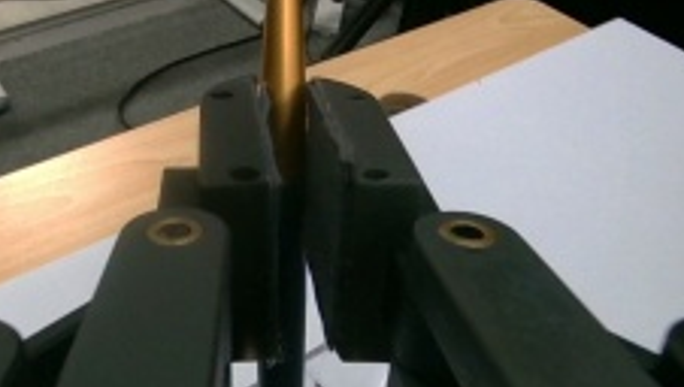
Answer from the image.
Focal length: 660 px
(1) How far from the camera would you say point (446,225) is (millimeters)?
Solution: 84 mm
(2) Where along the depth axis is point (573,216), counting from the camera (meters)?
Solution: 0.429 m
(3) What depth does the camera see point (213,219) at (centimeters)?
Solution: 8.0 cm
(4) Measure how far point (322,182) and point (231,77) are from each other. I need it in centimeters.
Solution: 158.7 cm
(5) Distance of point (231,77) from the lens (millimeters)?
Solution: 1634 mm
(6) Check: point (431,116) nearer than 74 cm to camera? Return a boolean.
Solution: true
